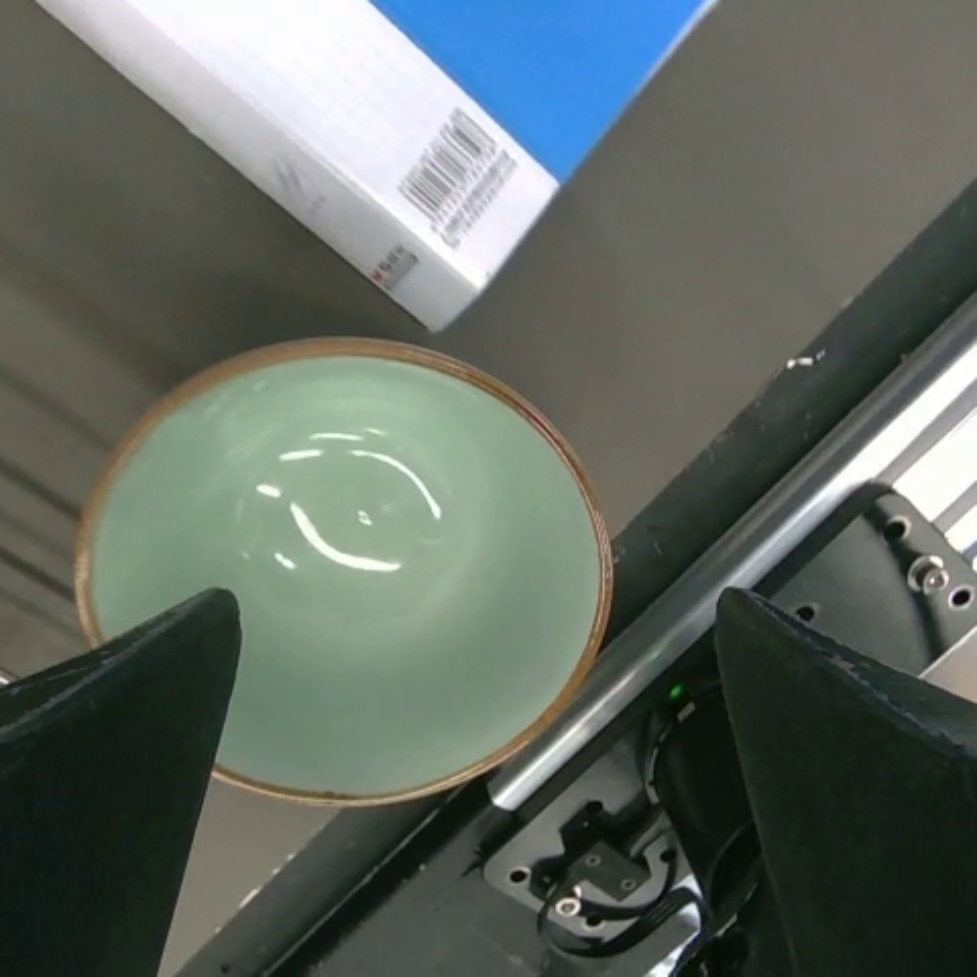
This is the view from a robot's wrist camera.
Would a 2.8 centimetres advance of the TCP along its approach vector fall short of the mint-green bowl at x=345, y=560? yep
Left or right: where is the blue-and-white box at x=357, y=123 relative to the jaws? From what I can see, left.
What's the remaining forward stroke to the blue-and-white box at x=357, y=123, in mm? 109 millimetres along the approach axis.
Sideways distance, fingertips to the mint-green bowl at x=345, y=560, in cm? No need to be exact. That's 4 centimetres left.
